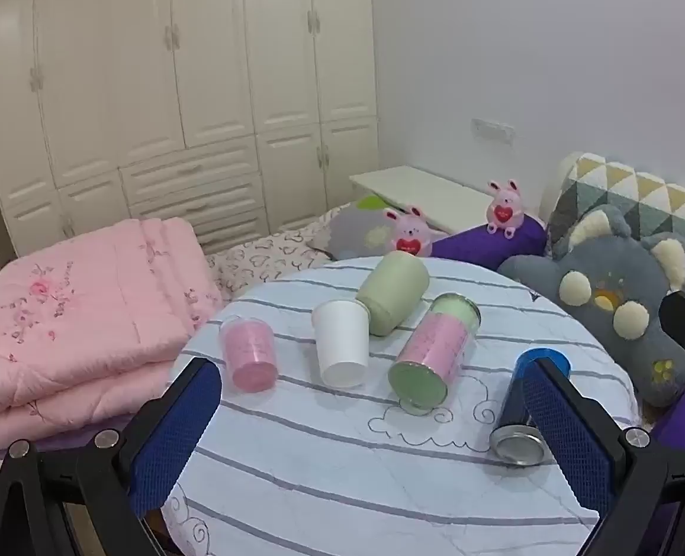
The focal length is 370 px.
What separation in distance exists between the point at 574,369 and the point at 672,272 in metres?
0.574

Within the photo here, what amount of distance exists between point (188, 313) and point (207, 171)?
3.873ft

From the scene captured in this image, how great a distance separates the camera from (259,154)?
194.4 centimetres

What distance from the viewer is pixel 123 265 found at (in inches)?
41.79

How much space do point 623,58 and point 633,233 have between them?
0.587 metres

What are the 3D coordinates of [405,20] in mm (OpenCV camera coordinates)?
(318, -1381, 1586)

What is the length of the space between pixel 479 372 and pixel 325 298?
253 mm

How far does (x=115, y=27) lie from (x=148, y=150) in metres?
0.719

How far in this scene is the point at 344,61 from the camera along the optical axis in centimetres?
189.4

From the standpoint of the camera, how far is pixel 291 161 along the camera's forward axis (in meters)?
2.047

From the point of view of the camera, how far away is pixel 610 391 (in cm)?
32.9

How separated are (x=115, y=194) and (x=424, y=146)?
1700mm

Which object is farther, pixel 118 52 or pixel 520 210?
pixel 118 52

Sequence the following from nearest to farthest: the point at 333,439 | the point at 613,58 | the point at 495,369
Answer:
the point at 333,439 < the point at 495,369 < the point at 613,58

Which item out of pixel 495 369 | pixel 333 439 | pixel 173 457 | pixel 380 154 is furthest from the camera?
pixel 380 154

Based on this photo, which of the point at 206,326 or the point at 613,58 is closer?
the point at 206,326

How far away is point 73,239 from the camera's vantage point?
123.5 centimetres

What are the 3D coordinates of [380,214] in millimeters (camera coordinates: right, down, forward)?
(152, -254, 1437)

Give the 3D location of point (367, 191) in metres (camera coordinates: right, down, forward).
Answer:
(0.120, -0.423, 1.761)

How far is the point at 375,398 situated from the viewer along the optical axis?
1.264ft

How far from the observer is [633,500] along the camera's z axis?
0.043 meters

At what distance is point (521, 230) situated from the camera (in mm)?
983

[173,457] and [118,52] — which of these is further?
[118,52]
